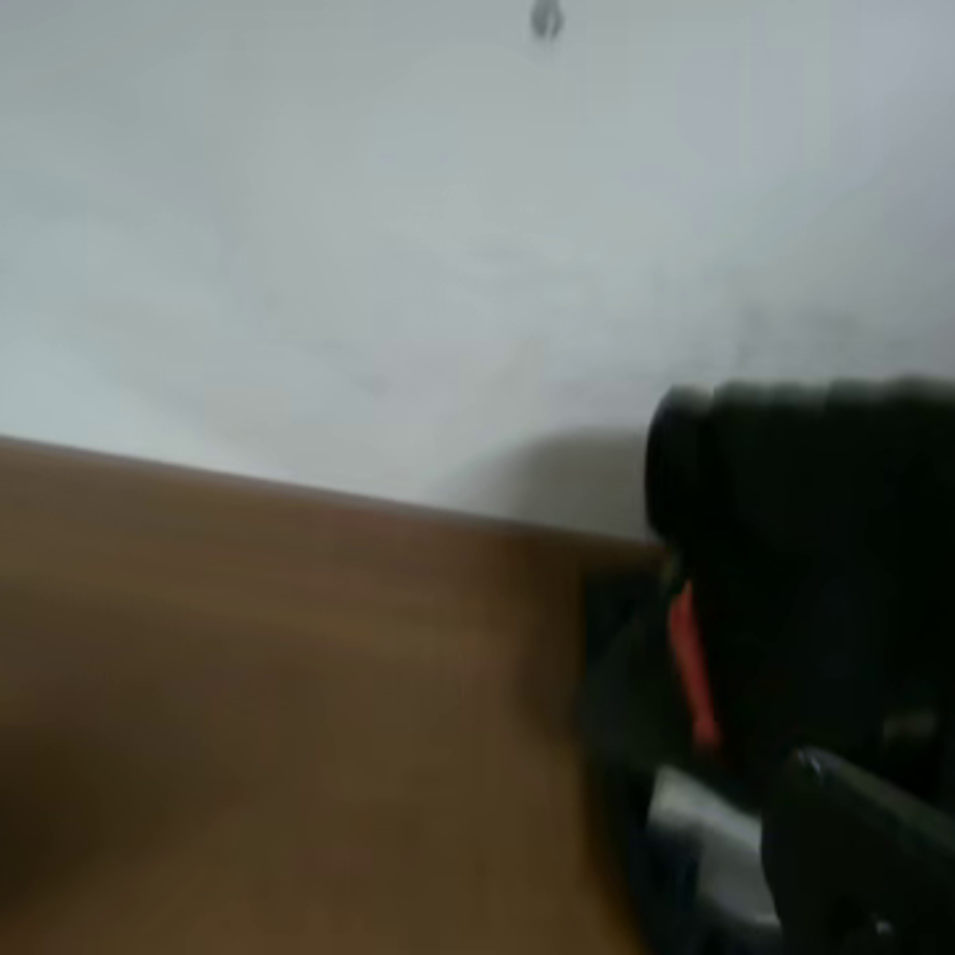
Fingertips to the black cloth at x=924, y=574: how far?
324 millimeters
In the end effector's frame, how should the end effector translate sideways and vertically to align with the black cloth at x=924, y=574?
right 217 millimeters; down 103 millimeters
